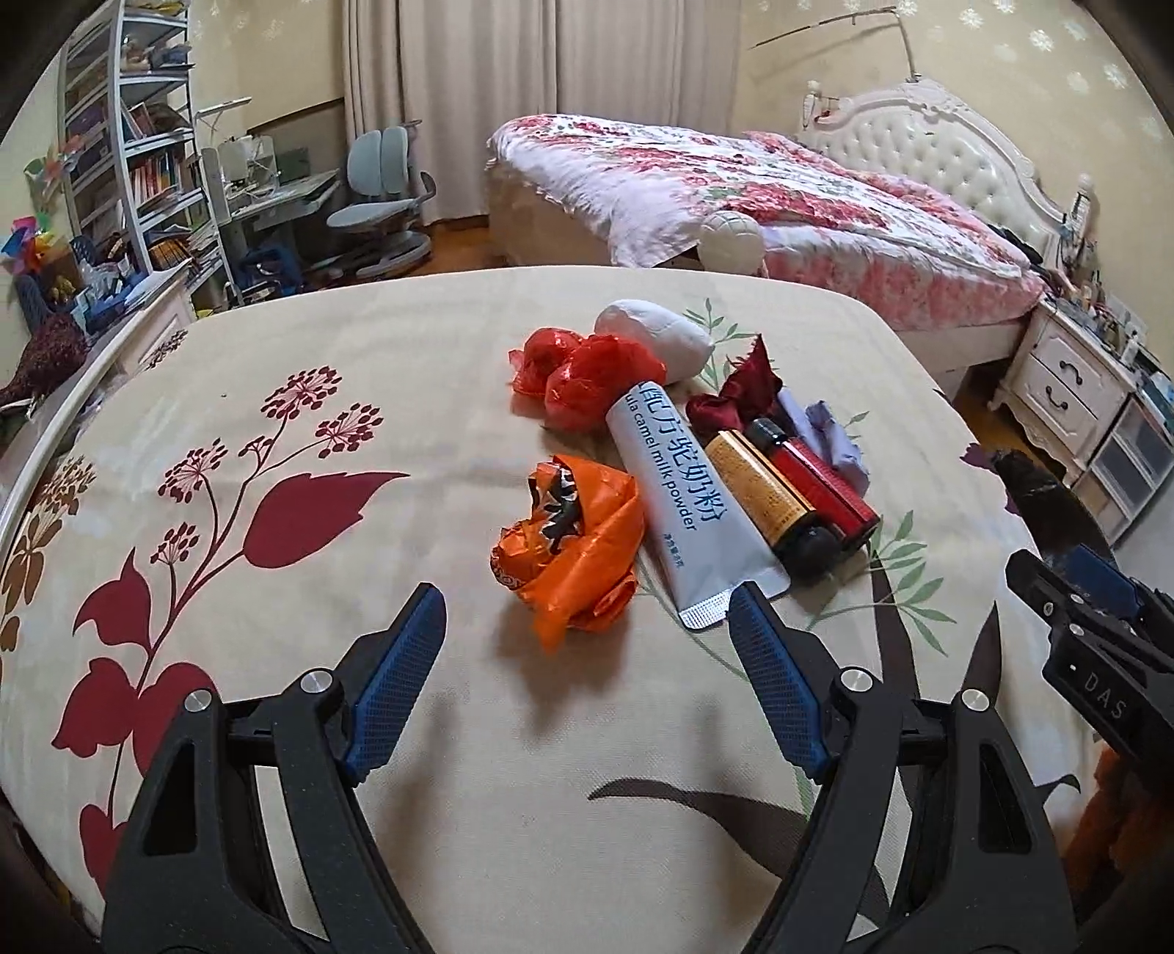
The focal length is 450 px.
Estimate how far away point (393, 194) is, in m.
1.886
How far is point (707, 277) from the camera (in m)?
0.349
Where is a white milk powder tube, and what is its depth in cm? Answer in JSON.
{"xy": [706, 544], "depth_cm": 15.3}
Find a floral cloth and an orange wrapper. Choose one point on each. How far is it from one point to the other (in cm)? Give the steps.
Floral cloth: pixel (886, 243), depth ≈ 65.8 cm
Orange wrapper: pixel (569, 558), depth ≈ 12.4 cm
Difference across the image ≈ 75.4 cm
Depth difference = 65.8 - 12.4 = 53.4 cm
Total distance = √(difference across the image² + depth difference²) = √(75.4² + 53.4²) = 92.4 cm
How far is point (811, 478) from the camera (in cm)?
16.4
